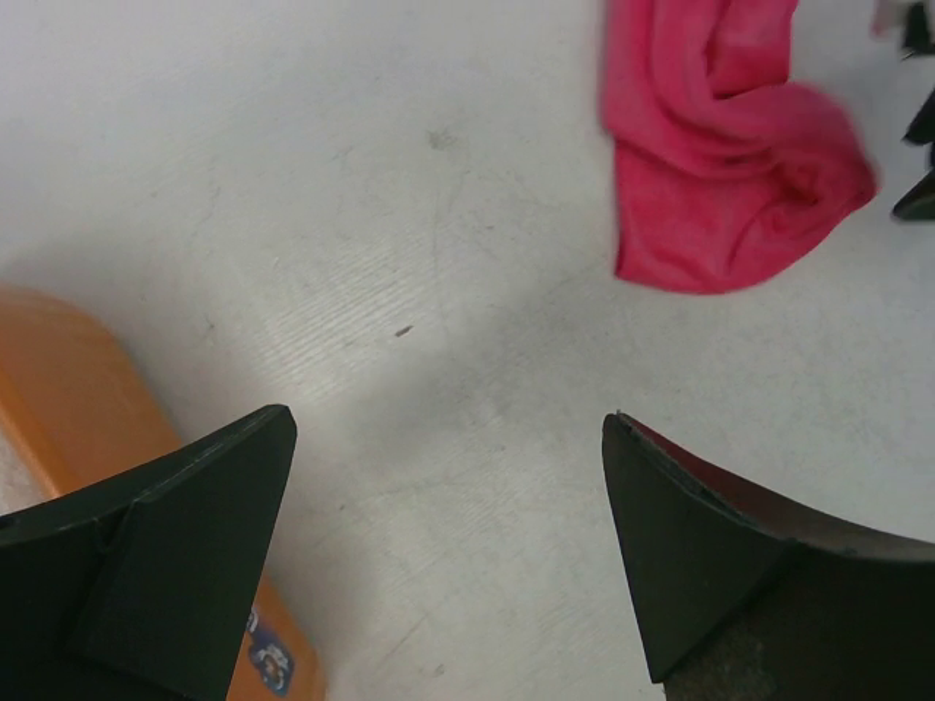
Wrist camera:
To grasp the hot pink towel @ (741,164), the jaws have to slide right.
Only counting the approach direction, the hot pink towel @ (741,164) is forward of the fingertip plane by 26.9 cm.
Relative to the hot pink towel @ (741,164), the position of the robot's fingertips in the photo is lower.
